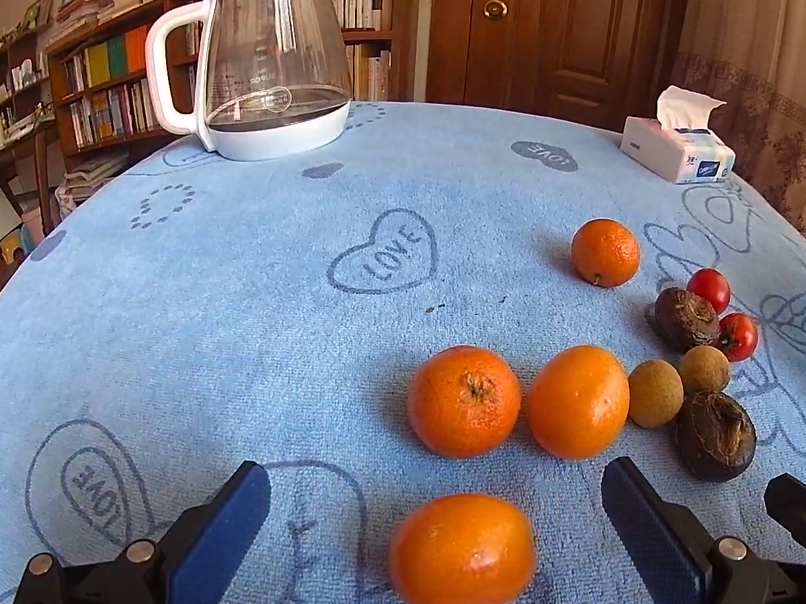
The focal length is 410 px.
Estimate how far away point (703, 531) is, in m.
0.069
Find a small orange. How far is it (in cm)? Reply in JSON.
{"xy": [464, 554], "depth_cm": 9.2}
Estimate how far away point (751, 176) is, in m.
0.792
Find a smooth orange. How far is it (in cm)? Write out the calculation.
Location: (464, 400)
Endpoints: (407, 401), (520, 401)
Size in pixels = 520 - 407 = 113 px
Physical size ≈ 3.8 cm
Depth = focal length × physical size / size in pixels = 410 × 3.8 / 113 = 13.8 cm
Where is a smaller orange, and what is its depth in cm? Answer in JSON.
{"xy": [606, 254], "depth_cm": 20.5}
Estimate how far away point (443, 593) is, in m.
0.089
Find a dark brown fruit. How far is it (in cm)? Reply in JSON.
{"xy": [714, 427], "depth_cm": 13.6}
